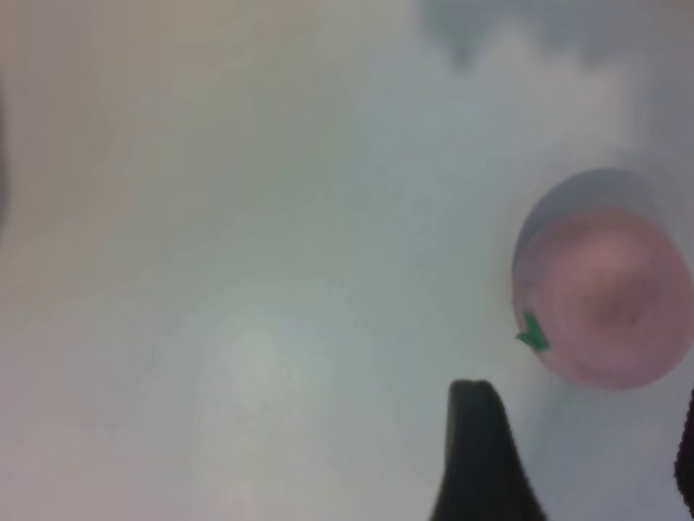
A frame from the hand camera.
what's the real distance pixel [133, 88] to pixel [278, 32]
6.6 centimeters.

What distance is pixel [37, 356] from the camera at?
25.4 centimeters.

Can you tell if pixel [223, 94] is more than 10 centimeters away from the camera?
Yes.

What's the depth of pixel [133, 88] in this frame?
24.0 centimeters.

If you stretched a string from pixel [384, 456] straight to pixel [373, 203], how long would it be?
11.8 centimeters.

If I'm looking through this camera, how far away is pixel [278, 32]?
23.7 centimeters.

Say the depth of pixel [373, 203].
24.7 centimeters.

